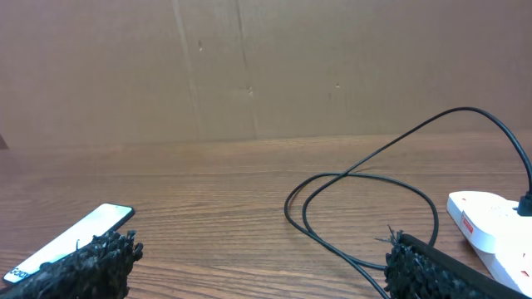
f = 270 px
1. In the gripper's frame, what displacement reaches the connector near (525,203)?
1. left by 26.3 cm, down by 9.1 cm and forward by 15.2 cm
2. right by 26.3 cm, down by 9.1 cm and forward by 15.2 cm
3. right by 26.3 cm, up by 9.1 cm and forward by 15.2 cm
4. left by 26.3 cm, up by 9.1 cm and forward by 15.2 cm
2. right by 26.3 cm, down by 9.1 cm and forward by 15.2 cm
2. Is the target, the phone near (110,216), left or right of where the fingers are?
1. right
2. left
2. left
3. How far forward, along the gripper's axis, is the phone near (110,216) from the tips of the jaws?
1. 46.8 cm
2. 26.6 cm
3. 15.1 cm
2. 26.6 cm
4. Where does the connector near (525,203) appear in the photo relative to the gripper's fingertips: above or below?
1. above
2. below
1. above
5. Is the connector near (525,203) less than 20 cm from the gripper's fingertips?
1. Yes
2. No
2. No
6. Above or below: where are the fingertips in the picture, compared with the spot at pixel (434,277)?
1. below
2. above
2. above
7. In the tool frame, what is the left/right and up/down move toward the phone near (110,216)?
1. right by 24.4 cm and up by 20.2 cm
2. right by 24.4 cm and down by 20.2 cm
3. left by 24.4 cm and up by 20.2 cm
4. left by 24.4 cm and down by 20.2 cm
4. left by 24.4 cm and down by 20.2 cm
